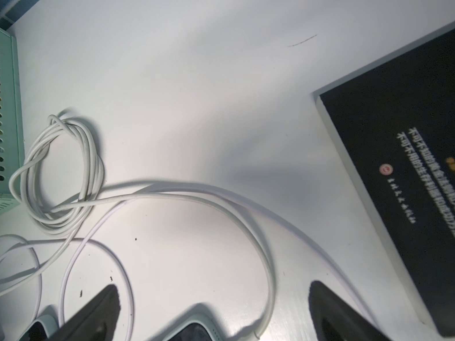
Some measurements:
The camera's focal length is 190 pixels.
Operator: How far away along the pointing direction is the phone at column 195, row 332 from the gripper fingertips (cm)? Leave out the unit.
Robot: 2.4
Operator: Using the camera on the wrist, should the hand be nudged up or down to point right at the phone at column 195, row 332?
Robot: down
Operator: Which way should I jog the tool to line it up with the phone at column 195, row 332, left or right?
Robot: left
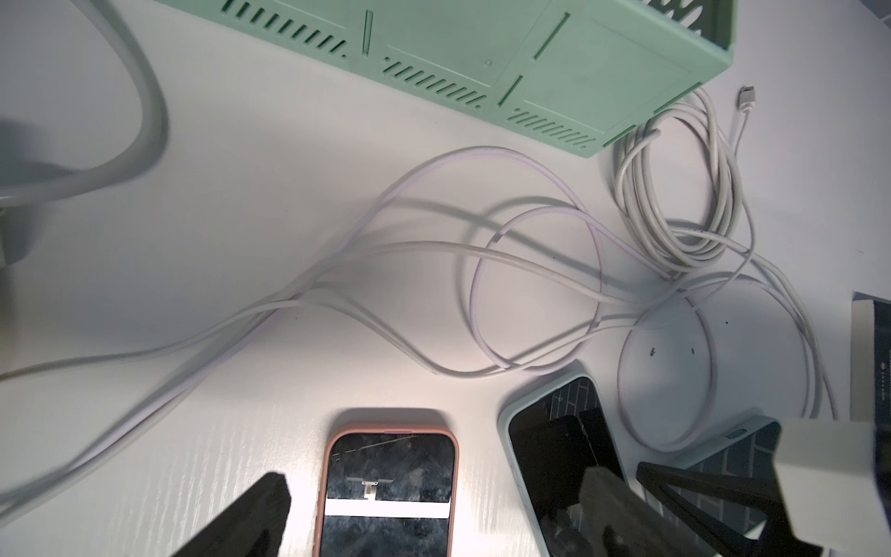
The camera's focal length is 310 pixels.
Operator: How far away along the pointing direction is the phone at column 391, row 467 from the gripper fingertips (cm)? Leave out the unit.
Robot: 4.9
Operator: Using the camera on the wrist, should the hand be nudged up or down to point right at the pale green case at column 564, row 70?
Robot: up
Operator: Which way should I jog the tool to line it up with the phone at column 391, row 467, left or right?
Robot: left
